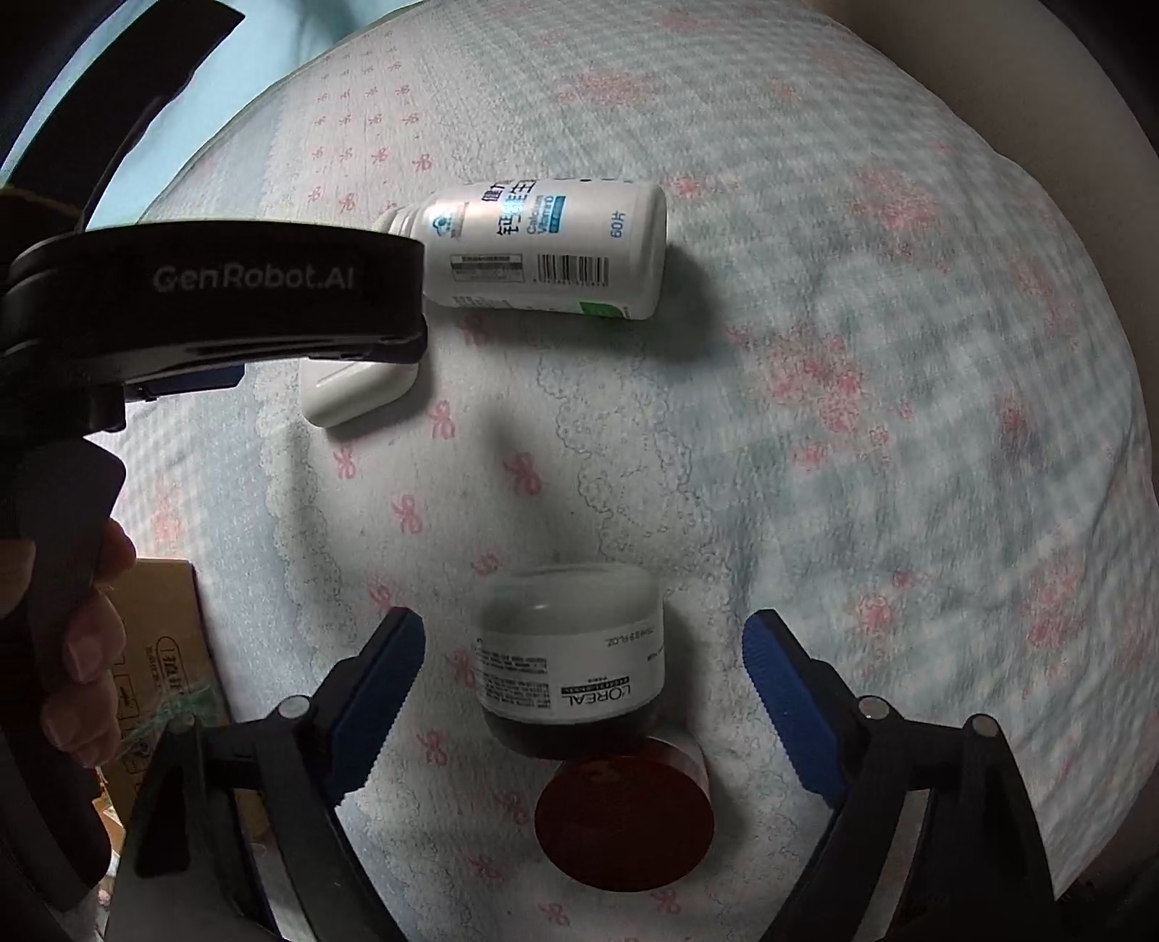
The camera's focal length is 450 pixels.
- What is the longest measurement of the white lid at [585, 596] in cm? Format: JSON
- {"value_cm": 4.5}
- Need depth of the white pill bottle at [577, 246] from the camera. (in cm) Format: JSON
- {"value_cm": 11.5}
